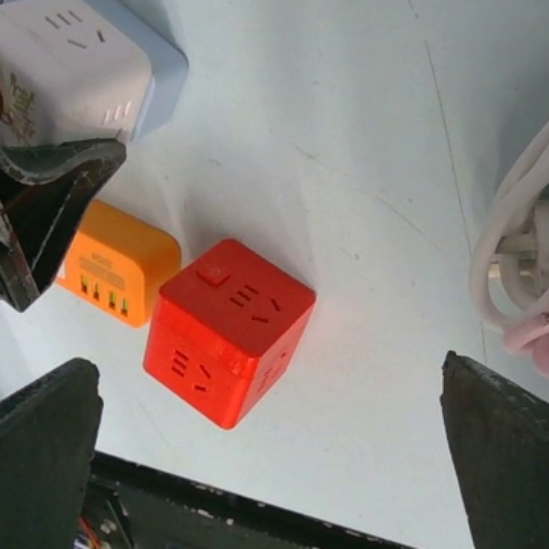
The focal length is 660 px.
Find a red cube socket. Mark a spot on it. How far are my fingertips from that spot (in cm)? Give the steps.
Where the fingertips would meet: pixel (269, 366), depth ≈ 14.9 cm
Red cube socket: pixel (232, 311), depth ≈ 30.9 cm
Ahead = object depth - fingertip depth = 30.9 - 14.9 = 16.0 cm
Right of the fingertips ≈ -1.8 cm
Down from the fingertips ≈ -0.7 cm
Total distance = sqrt(ahead^2 + right^2 + down^2) = sqrt(16.0^2 + (-1.8)^2 + (-0.7)^2) = 16.1 cm
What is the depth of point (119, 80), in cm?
26.6
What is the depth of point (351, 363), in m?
0.343
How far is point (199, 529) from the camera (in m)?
0.522
